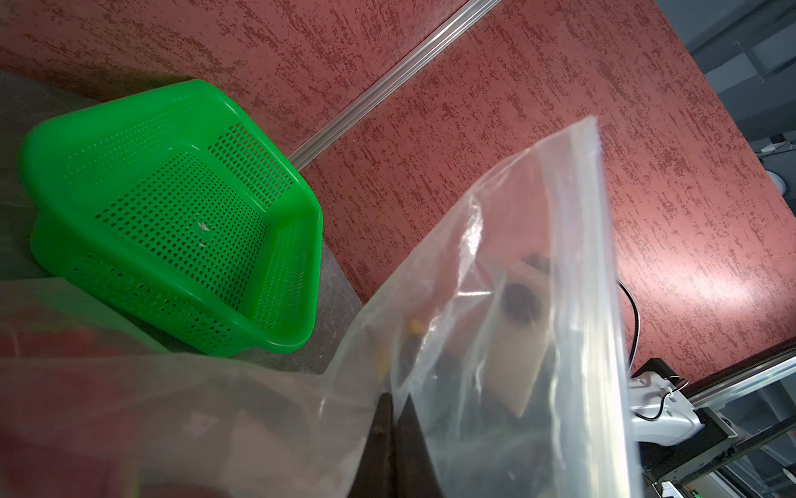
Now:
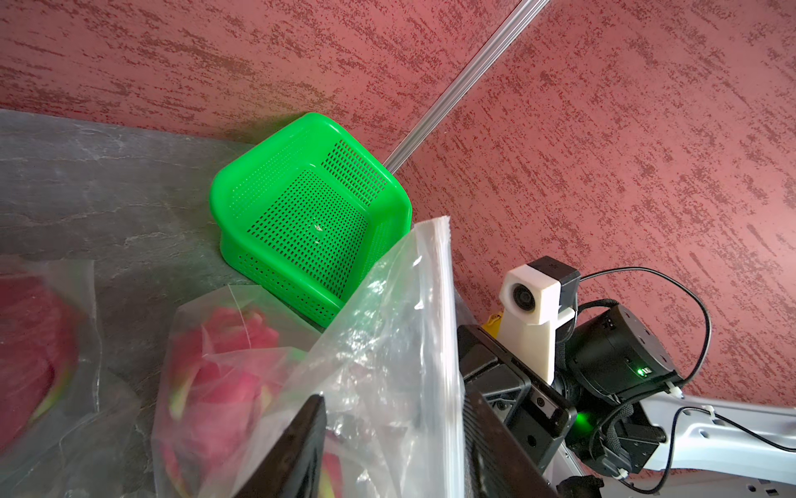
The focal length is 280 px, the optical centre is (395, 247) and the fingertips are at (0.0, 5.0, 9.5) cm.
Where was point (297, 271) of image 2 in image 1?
[179, 278]
